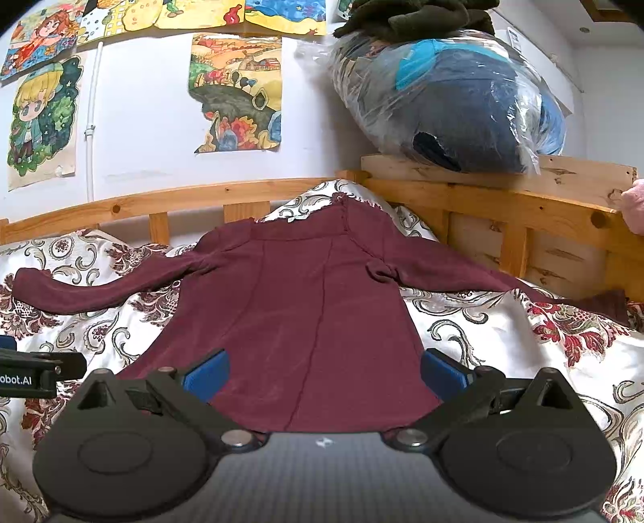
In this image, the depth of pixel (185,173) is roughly seventy centimetres.
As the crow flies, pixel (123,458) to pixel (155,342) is thirty-six centimetres.
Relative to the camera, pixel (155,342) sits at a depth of thirty-four centimetres.
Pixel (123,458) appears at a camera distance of four centimetres.
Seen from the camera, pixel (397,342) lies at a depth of thirty-two centimetres.
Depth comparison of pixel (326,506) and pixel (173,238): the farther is pixel (173,238).
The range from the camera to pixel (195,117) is sixty-six centimetres.
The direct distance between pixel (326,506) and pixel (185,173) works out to eighty-one centimetres.
